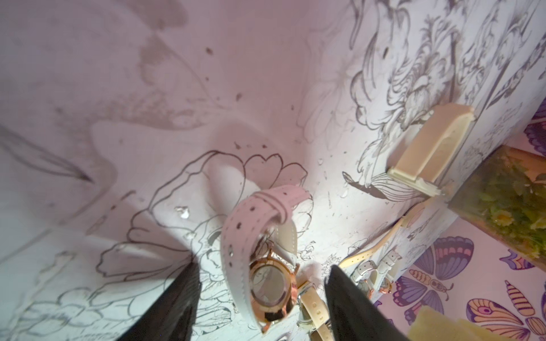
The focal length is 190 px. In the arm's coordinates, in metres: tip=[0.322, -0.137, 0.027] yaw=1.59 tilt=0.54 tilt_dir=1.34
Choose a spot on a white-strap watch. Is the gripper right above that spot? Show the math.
White-strap watch: at (272, 284)
Where the gripper would land: (247, 245)
Gap right in the picture ~ 0.006 m
Gap up in the picture ~ -0.014 m
Picture right, in the arm's axes = (cos(yaw), sin(yaw)) = (cos(1.59), sin(1.59)) = (-0.019, 1.000)
Picture up, in the arm's axes = (-sin(yaw), cos(yaw)) = (-1.000, -0.019)
Move = gap right * picture right + gap up * picture up = 0.006 * (-0.019, 1.000) + (-0.014) * (-1.000, -0.019) = (0.014, 0.006) m
New position = tip + move = (0.322, -0.137) + (0.014, 0.006) = (0.336, -0.131) m
Distance to move = sqrt(0.014**2 + 0.006**2) = 0.015 m
Lined up (within 0.02 m)? 0.015 < 0.02, so yes
